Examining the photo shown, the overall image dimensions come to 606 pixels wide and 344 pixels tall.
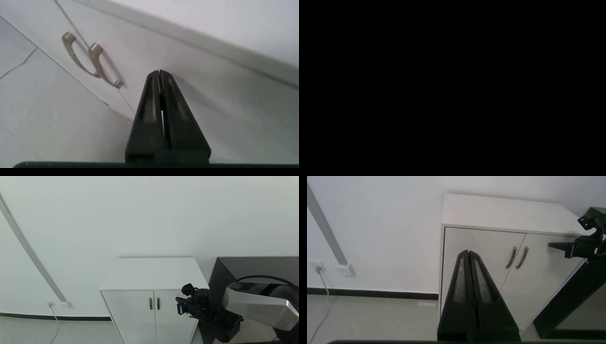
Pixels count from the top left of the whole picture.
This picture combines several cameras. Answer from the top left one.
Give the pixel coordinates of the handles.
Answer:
(96, 59)

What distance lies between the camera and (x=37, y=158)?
727mm
